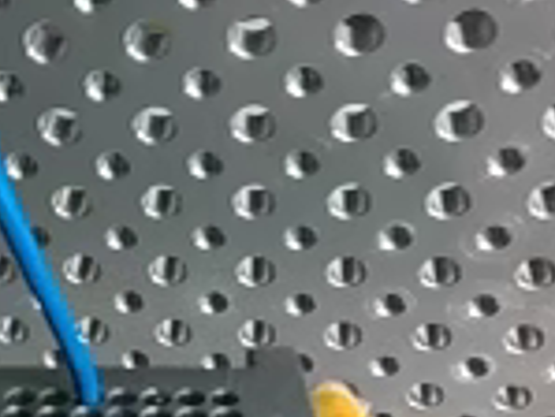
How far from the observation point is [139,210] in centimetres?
24.4

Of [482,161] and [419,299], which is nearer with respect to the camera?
[482,161]

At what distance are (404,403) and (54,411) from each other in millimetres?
177

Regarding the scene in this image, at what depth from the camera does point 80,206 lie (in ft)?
0.809

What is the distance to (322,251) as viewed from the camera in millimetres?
252

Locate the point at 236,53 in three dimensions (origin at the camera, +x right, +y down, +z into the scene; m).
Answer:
(-0.008, -0.030, 0.220)

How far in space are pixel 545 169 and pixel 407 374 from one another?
2.54 inches

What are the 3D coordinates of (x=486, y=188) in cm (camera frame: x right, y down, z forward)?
(4.2, -0.4, 24.1)

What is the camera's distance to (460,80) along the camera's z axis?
22.5 cm

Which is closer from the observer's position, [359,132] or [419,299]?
[359,132]

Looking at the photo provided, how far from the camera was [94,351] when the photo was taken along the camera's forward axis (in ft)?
0.894

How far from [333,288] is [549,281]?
46 mm

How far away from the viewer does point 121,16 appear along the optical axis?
8.46 inches

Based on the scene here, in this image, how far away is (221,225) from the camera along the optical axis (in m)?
0.247

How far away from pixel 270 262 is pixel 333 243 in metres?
0.015

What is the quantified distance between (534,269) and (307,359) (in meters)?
0.057

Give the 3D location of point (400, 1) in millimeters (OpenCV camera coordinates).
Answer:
(22, -38, 214)

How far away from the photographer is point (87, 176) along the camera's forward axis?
0.239m

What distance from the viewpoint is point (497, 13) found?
216 millimetres

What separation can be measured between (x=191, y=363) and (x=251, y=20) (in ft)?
0.309
